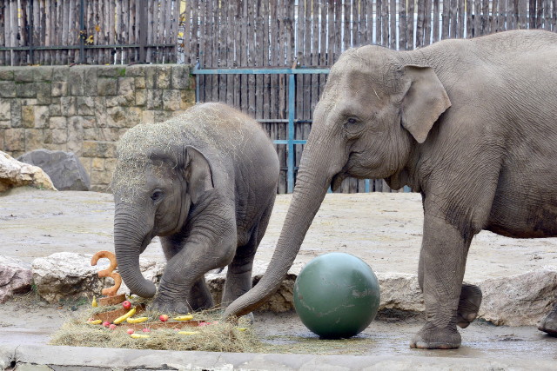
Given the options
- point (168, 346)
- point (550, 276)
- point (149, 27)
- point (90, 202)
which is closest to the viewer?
point (168, 346)

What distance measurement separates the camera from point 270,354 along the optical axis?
9.19m

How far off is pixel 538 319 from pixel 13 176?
14738 millimetres

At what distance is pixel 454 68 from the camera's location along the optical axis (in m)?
9.97

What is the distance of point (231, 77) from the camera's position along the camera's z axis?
98.2ft

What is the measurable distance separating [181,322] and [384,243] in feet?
29.9

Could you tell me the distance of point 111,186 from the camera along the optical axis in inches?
453

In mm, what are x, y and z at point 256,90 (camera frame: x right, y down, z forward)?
(-397, -1695, 29839)

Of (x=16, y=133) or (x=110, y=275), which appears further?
(x=16, y=133)

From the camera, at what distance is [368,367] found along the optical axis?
885 centimetres

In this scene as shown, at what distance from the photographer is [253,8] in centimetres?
2961

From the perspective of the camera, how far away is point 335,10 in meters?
29.3

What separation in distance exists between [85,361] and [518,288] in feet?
14.6

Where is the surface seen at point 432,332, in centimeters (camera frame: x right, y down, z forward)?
(95, 90, 1025)

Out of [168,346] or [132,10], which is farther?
[132,10]

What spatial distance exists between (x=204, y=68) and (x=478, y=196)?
67.8 ft

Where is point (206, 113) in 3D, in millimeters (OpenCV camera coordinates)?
(-551, -554, 12807)

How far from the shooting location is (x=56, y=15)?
31801 mm

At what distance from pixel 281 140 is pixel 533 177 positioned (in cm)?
1973

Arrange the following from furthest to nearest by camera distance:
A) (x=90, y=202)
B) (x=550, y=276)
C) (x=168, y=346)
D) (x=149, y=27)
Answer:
(x=149, y=27), (x=90, y=202), (x=550, y=276), (x=168, y=346)

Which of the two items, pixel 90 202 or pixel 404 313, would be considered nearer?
pixel 404 313

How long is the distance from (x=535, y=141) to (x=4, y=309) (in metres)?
5.55

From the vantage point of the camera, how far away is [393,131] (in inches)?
391
